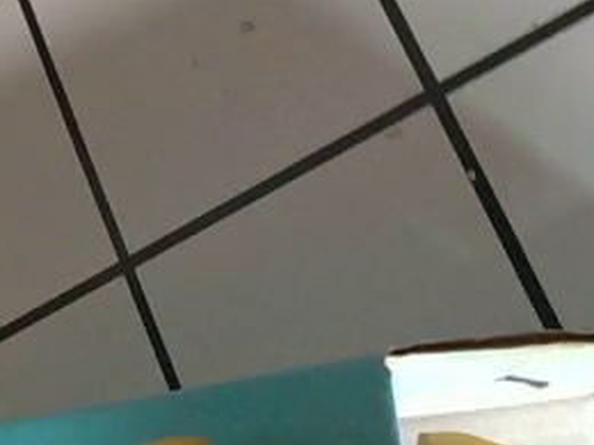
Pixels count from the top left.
Need depth of the spot at [282, 35] from the camera. A rough figure will do.

237 mm

Tell me which of the spot at [311, 402] and the spot at [323, 176] is more distant from the lens.

the spot at [323, 176]

Tell me the distance from the camera to the spot at [487, 1]. A rough figure will do.

214 mm

is the spot at [398, 236] closer than 100 mm to the camera
Write 1 for yes and 0 for no.

0

I'd like the distance from the camera to the spot at [129, 245]. A rough figure will do.

256 mm

From the camera's point of view, is the spot at [252, 370] more than 200 mm away? Write 1 for yes and 0 for no.

1

distance from the spot at [323, 176] to the spot at [252, 370]? A rough figure will do.

55 mm

Find the real distance, not the image one, between the spot at [487, 1] and the spot at [398, 236]. A rough figure will do.

61 mm

